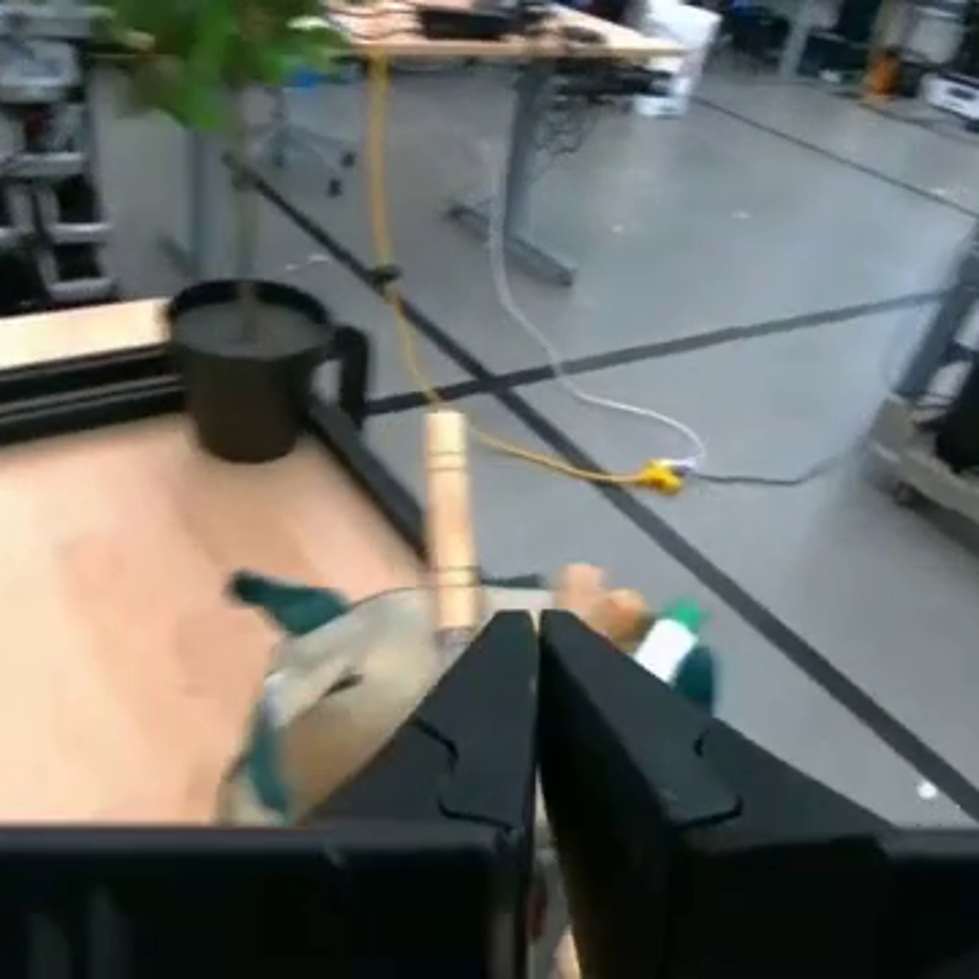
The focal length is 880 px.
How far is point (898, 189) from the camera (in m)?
4.609
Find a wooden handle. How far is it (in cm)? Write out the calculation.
Position in the image: (452, 558)
Edge pixels: (441, 411), (458, 628)
Apparent size = sqrt((458 - 441)^2 + (628 - 411)^2) = 218 px
Real size: about 9.0 cm
Depth = focal length * real size / apparent size = 880 * 9.0 / 218 = 36.3 cm
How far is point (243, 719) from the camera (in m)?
0.466
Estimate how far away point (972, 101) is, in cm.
557.6
